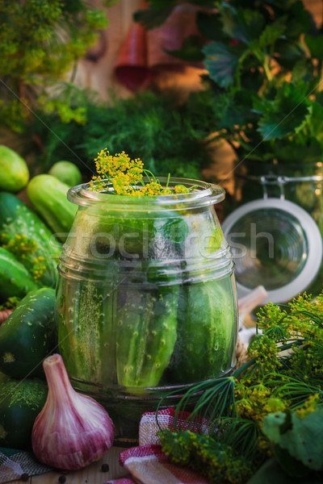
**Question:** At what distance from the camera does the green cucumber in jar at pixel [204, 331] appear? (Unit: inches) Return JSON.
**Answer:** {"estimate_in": 17.8}

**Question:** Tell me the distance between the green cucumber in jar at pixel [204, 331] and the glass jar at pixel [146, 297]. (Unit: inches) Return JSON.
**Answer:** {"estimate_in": 1.7}

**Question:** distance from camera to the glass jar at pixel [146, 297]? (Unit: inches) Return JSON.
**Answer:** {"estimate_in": 17.3}

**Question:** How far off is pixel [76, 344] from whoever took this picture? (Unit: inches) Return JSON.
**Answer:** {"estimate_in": 18.0}

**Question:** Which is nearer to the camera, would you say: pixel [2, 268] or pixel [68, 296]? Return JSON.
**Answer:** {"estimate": "pixel [68, 296]"}

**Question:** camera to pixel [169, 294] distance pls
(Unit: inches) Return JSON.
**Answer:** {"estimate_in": 17.4}

